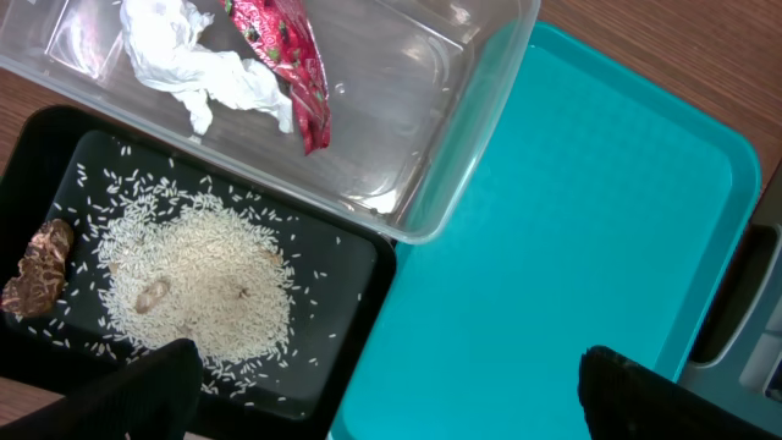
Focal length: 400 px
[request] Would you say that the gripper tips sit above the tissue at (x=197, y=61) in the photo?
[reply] No.
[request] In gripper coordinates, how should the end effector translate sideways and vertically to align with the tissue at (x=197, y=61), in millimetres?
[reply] Left: 135 millimetres, then up: 52 millimetres.
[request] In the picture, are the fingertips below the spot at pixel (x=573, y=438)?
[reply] No.
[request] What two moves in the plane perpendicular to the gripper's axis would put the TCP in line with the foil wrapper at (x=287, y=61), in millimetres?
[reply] Left: 76 millimetres, then up: 50 millimetres.
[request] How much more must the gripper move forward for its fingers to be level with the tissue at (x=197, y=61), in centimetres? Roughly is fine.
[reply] Around 22 centimetres.
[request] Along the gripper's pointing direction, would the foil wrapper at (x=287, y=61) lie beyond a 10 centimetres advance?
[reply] Yes.
